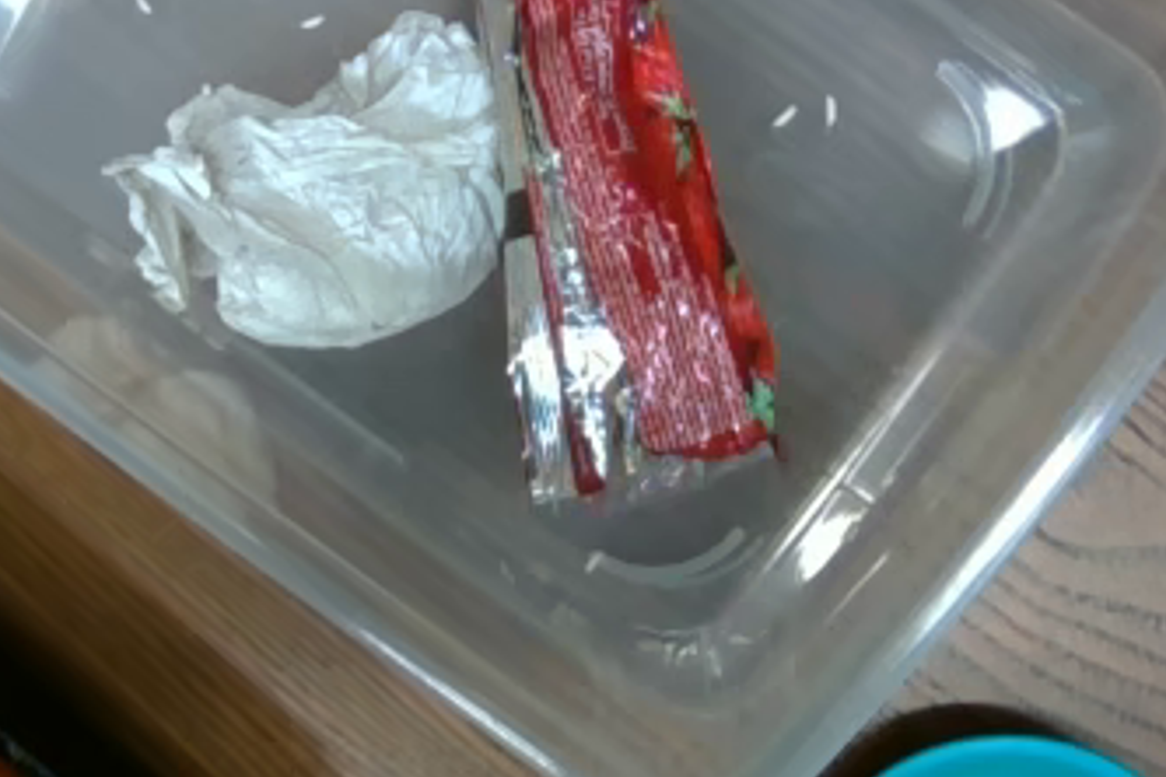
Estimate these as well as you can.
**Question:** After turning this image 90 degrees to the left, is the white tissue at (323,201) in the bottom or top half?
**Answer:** Bottom.

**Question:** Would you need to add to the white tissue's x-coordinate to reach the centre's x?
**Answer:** Yes.

